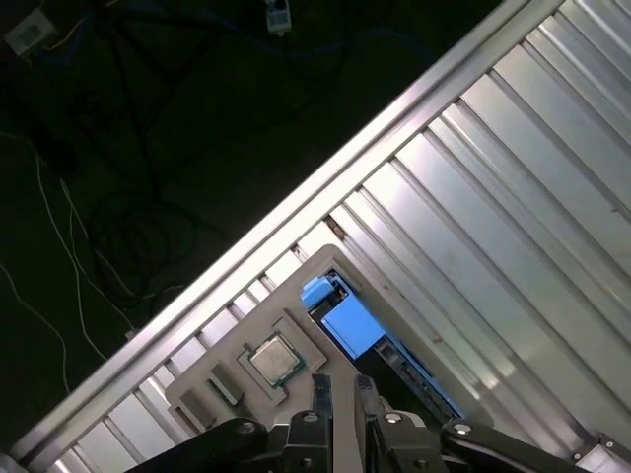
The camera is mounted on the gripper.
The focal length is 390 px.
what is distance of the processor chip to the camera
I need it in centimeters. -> The processor chip is at a depth of 33.4 centimetres.
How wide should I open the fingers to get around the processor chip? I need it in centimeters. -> To grasp the processor chip, the gripper must open about 3.5 centimetres.
